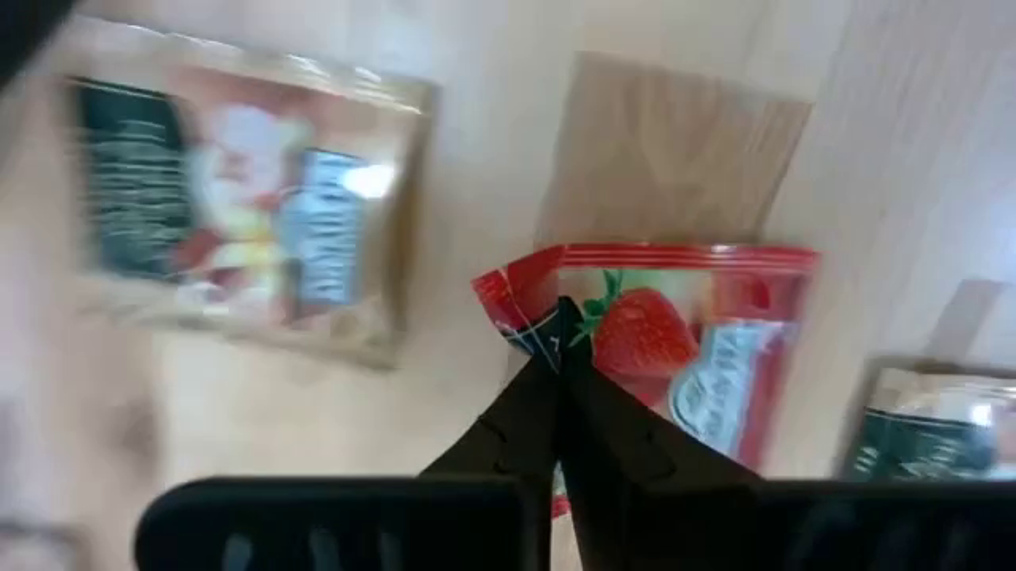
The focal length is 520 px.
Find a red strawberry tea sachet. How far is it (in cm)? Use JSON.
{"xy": [689, 306], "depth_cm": 10.8}
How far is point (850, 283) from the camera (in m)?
0.11
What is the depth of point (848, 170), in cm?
9.9
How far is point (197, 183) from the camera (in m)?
0.11
